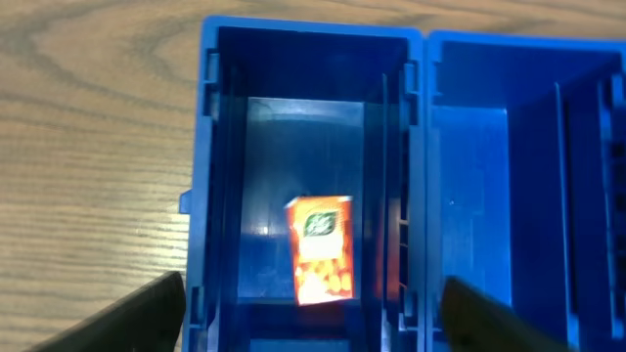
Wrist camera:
Please find the distance between the blue tray at (416,147) and the gripper's fingertips.
A) 17mm
B) 77mm
C) 36mm
B)
